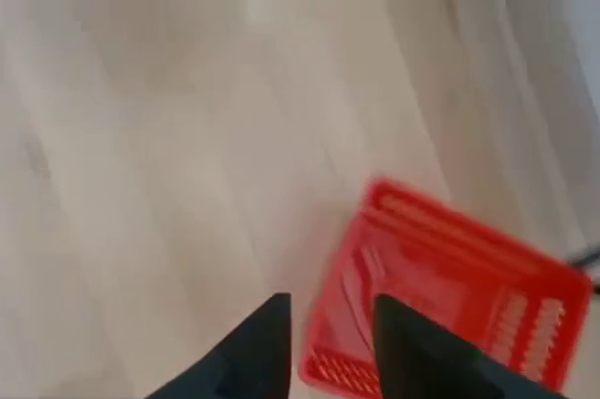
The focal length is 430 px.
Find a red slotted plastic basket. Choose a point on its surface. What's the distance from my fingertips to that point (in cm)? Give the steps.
Where the fingertips would meet: at (333, 309), depth ≈ 10.9 cm
Red slotted plastic basket: at (441, 308), depth ≈ 29.1 cm
Forward = object depth - fingertip depth = 29.1 - 10.9 = 18.2 cm
Right of the fingertips ≈ 9.1 cm
Down from the fingertips ≈ 3.0 cm
Distance = sqrt(forward^2 + right^2 + down^2) = sqrt(18.2^2 + 9.1^2 + 3.0^2) = 20.6 cm
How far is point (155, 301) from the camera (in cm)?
25.5
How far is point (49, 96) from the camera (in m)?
0.247
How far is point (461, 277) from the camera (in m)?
0.294
